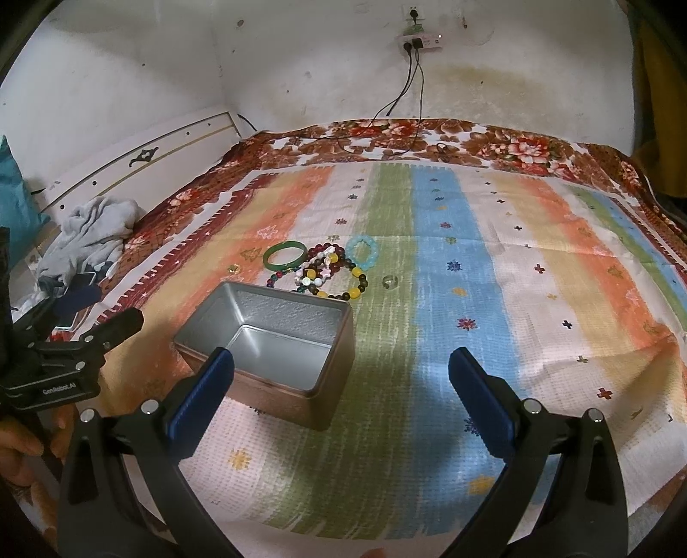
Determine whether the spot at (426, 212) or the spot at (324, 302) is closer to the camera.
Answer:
the spot at (324, 302)
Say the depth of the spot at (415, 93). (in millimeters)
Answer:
891mm
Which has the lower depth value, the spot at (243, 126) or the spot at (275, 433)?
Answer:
the spot at (275, 433)
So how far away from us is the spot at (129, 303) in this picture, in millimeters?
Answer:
345mm
